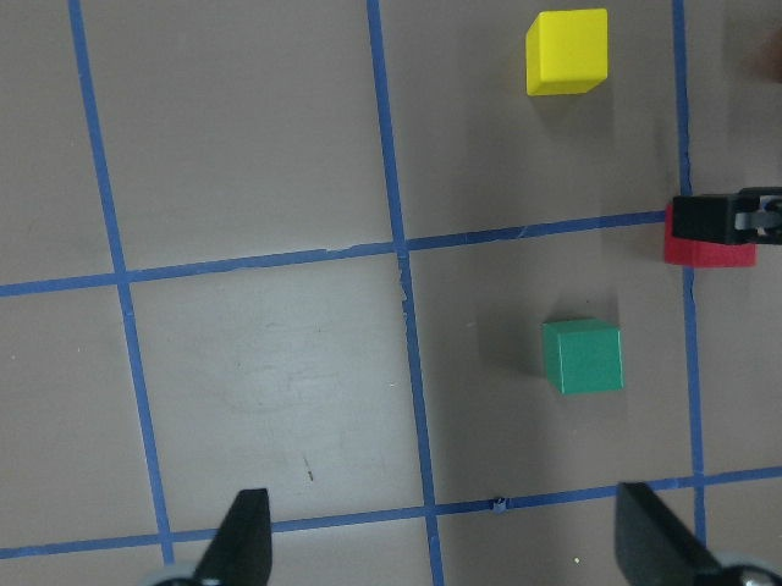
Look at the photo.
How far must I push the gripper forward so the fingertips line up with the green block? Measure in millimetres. 279 millimetres
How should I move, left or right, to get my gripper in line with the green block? right
